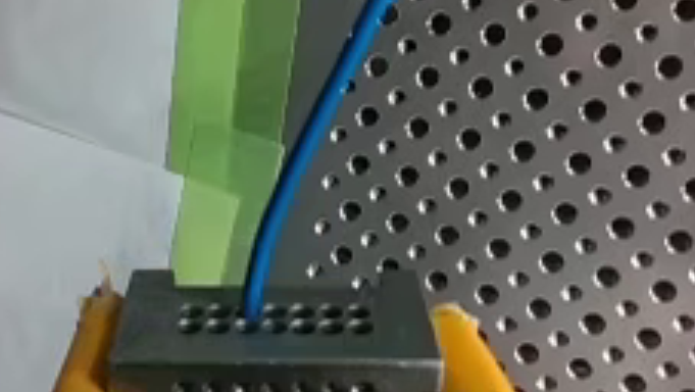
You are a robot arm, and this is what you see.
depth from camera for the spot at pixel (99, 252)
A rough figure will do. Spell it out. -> forty-two centimetres
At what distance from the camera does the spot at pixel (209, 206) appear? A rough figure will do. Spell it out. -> thirty-nine centimetres
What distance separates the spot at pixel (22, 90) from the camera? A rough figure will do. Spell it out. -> forty centimetres
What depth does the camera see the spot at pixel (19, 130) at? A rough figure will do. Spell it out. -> forty-one centimetres
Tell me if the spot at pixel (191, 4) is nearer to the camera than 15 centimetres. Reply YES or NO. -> NO
